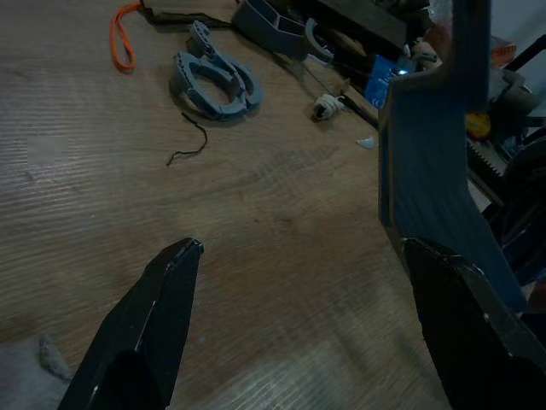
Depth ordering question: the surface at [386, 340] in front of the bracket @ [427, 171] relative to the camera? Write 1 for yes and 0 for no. 0
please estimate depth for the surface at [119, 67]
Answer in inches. Approx. 11.4 inches.
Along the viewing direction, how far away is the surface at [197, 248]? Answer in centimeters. Approx. 10.2 centimeters.
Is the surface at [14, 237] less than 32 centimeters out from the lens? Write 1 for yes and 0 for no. 1
